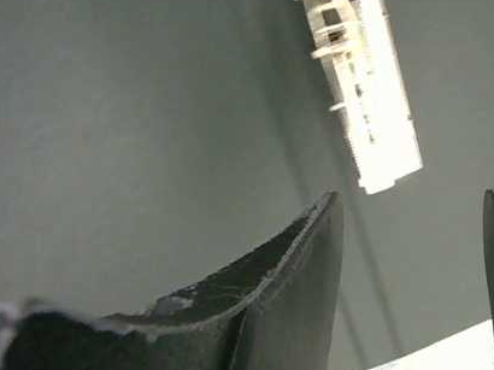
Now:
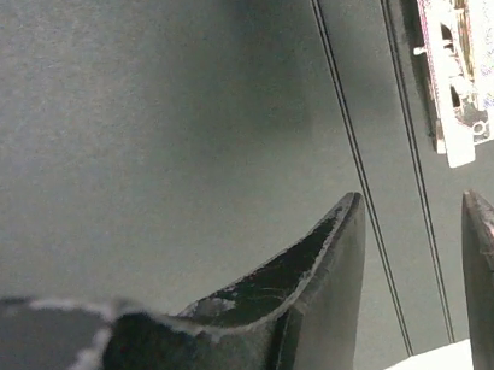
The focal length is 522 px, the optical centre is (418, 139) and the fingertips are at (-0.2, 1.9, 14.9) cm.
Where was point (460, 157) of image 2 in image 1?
[378, 184]
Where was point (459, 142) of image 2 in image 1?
[377, 173]
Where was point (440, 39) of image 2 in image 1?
[355, 97]
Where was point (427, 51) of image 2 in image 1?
[343, 107]
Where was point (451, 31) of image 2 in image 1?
[363, 91]
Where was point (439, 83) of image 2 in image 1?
[355, 131]
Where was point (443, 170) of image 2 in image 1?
[368, 199]
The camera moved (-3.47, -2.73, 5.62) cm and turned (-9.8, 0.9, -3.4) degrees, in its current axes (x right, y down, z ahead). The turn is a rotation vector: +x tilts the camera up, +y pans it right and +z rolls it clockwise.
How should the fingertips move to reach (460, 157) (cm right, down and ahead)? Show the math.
In image 1: (378, 184)
Lens distortion: small
Corrected for the turn = (378, 184) rotated by (9.8, -0.9, 3.4) degrees = (370, 92)
Parallax in x = 370 - 460 = -90 px
Pixels from centre = 370 - 418 = -48 px
Depth = (focal length * move right - pixels from centre * move ahead) / parallax = (522 * (-3.47) - (-48) * 5.62) / (-90) = (-1811.34 - (-269.76)) / (-90) = -1541.58 / (-90) = 17.1 cm
Right of the camera = (x - centre x) * depth / focal length = (460 - 418) * 17.1 / 522 = 1.4 cm
Down from the camera = (y - centre y) * depth / focal length = (157 - 139) * 17.1 / 522 = 0.6 cm
From the fingertips = (right, down, depth) - fingertips = (1.4, 0.6, 17.1) - (-0.2, 1.9, 14.9) = (1.6, -1.3, 2.2) cm
Between the fingers? no
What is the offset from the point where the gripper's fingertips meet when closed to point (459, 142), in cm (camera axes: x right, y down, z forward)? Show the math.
In image 1: (377, 173)
Lens distortion: small
Corrected for the turn = (377, 173) rotated by (9.8, -0.9, 3.4) degrees = (369, 81)
Parallax in x = 369 - 459 = -90 px
Pixels from centre = 369 - 418 = -49 px
Depth = (focal length * move right - pixels from centre * move ahead) / parallax = (522 * (-3.47) - (-49) * 5.62) / (-90) = (-1811.34 - (-275.38)) / (-90) = -1535.96 / (-90) = 17.1 cm
Right of the camera = (x - centre x) * depth / focal length = (459 - 418) * 17.1 / 522 = 1.3 cm
Down from the camera = (y - centre y) * depth / focal length = (142 - 139) * 17.1 / 522 = 0.1 cm
From the fingertips = (right, down, depth) - fingertips = (1.3, 0.1, 17.1) - (-0.2, 1.9, 14.9) = (1.5, -1.8, 2.2) cm
Between the fingers? no
